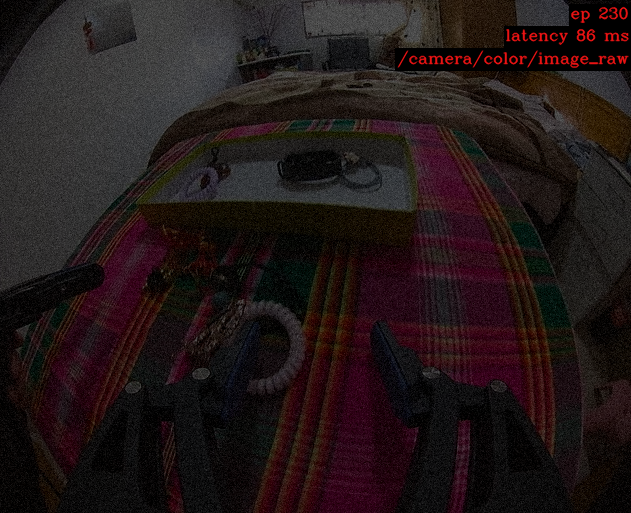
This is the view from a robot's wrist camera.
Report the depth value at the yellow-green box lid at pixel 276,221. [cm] Approximately 18.2 cm.
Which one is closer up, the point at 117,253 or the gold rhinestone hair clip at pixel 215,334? The nearer one is the gold rhinestone hair clip at pixel 215,334.
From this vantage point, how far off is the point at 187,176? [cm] 28.5 cm, roughly.
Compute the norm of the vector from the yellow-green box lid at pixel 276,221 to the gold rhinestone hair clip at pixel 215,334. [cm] Straight line: 9.4 cm.
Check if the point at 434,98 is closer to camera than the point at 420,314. No.
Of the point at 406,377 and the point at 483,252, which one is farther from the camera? The point at 483,252 is deeper.
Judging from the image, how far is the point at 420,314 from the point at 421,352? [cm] approx 2.5 cm
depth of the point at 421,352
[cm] Somewhere near 12.0 cm.
